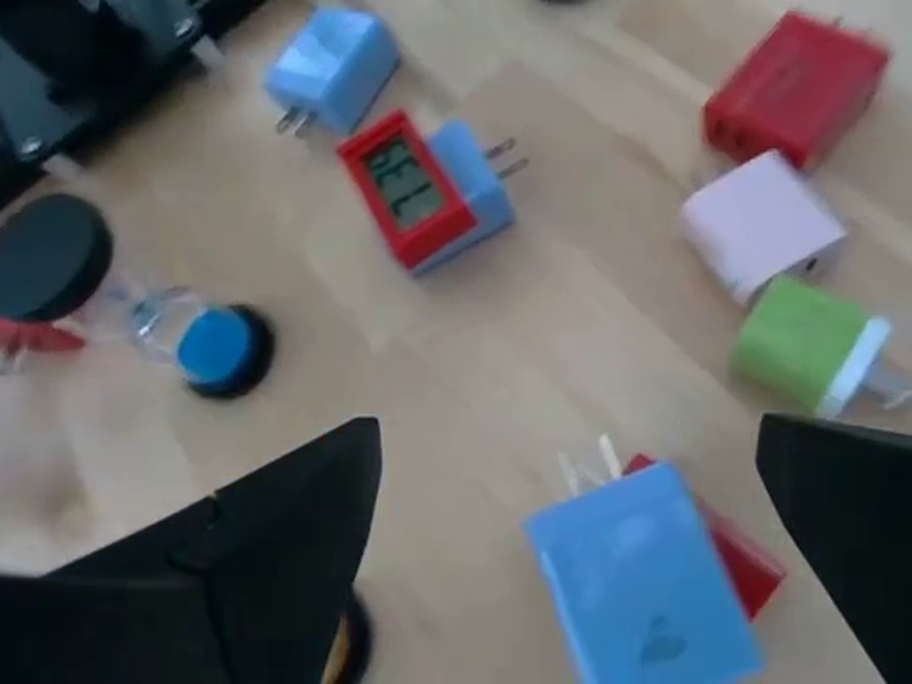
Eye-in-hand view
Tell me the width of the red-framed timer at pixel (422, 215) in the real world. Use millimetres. About 31 millimetres.
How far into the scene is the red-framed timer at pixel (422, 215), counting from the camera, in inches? About 9.3 inches.
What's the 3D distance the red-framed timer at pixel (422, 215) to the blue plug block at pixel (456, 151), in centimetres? About 3.9 centimetres.
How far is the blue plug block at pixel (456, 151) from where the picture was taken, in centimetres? About 25.7 centimetres.
